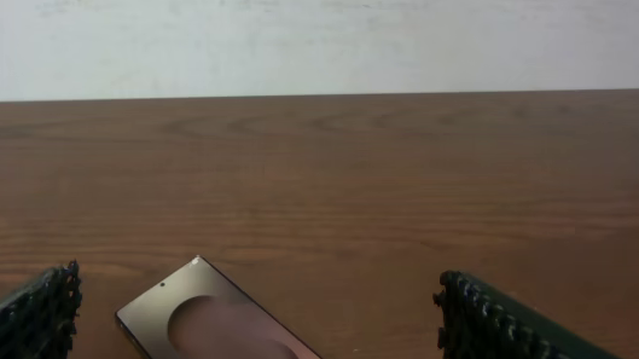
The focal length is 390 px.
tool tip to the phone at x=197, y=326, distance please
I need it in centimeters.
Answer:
roughly 19.4cm
